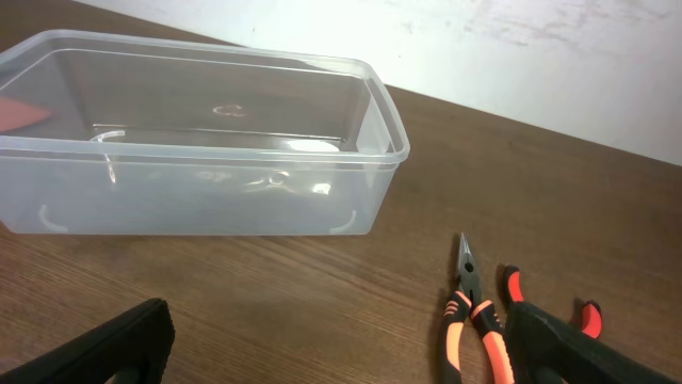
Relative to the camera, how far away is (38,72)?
30.5 cm

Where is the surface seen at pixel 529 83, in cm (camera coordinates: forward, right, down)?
(53.5, 29.8, -16.7)

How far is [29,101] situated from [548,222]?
20.41 inches

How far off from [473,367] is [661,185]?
449mm

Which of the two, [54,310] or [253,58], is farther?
[253,58]

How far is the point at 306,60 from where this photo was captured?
37.7 centimetres

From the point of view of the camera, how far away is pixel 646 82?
1.607 feet

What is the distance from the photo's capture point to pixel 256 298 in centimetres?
25.9

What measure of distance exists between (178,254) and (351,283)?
0.141 m

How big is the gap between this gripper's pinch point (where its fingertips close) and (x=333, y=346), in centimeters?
16.2

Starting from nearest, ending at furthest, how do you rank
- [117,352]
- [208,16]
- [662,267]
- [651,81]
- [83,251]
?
[117,352]
[83,251]
[662,267]
[651,81]
[208,16]

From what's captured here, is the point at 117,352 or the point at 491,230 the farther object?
the point at 491,230

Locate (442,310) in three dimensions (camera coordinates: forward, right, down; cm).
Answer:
(27.4, 8.3, 9.5)

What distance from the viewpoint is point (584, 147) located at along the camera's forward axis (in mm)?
535

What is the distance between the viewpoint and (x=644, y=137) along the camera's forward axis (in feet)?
1.744

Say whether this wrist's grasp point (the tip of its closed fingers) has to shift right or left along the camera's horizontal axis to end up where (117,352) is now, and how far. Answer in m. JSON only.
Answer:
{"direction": "left", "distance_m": 0.046}

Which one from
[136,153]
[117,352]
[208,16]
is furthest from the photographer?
[208,16]

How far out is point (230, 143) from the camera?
1.324ft

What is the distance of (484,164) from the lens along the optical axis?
0.449m

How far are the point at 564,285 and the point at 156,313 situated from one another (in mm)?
343

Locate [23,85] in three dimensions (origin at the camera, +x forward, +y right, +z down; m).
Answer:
(0.289, -0.265, -0.088)

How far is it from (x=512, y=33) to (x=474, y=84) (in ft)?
0.289

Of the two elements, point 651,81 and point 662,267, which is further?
point 651,81

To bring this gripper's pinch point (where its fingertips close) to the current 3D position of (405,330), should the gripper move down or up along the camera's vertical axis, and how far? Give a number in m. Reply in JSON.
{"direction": "down", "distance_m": 0.069}

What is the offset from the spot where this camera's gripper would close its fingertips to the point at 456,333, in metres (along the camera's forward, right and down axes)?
(0.149, 0.084, 0.066)

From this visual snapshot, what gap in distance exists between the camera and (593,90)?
0.514 meters

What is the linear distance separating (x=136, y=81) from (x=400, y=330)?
0.354m
